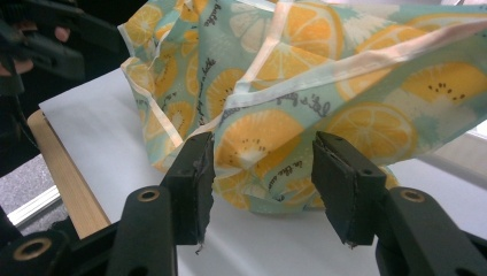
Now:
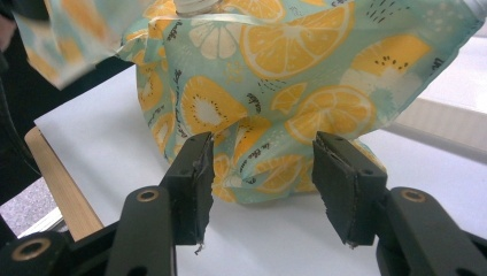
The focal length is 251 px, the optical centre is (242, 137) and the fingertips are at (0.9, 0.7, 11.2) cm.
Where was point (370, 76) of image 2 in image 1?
[419, 100]
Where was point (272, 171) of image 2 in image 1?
[300, 190]
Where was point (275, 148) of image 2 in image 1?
[308, 168]
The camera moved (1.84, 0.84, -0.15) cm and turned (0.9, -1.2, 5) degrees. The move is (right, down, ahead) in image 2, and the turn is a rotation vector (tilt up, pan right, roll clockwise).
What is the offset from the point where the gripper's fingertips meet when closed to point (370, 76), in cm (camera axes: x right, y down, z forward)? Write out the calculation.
Same point in image 1: (419, 100)
Lens distortion: small
Corrected for the turn = (419, 100) rotated by (-0.9, 1.2, -5) degrees = (423, 88)
Parallax in x = 423 - 370 = 53 px
Pixels from centre = 423 - 242 = 181 px
Depth = (focal length · move right - pixels from centre · move ahead) / parallax = (251 · 1.84 - 181 · (-0.15)) / 53 = (461.84 - (-27.15)) / 53 = 488.99 / 53 = 9.2 cm
Right of the camera = (x - centre x) · depth / focal length = (370 - 242) · 9.2 / 251 = 4.7 cm
Down from the camera = (y - centre y) · depth / focal length = (76 - 137) · 9.2 / 251 = -2.2 cm
From the fingertips = (right, down, depth) - fingertips = (4.7, -2.2, 9.2) - (0.9, 0.7, 11.2) = (3.8, -2.9, -2.0) cm
Would closing now pinch that exact spot? no
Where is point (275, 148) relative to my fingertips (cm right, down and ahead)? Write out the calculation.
Same point in image 1: (308, 168)
Lens distortion: small
Corrected for the turn = (308, 168) rotated by (-0.9, 1.2, -5) degrees = (316, 166)
Parallax in x = 316 - 275 = 41 px
Pixels from centre = 316 - 242 = 74 px
Depth = (focal length · move right - pixels from centre · move ahead) / parallax = (251 · 1.84 - 74 · (-0.15)) / 41 = (461.84 - (-11.1)) / 41 = 472.94 / 41 = 11.5 cm
Right of the camera = (x - centre x) · depth / focal length = (275 - 242) · 11.5 / 251 = 1.5 cm
Down from the camera = (y - centre y) · depth / focal length = (148 - 137) · 11.5 / 251 = 0.5 cm
From the fingertips = (right, down, depth) - fingertips = (1.5, 0.5, 11.5) - (0.9, 0.7, 11.2) = (0.6, -0.2, 0.3) cm
Would closing now pinch that exact spot? yes
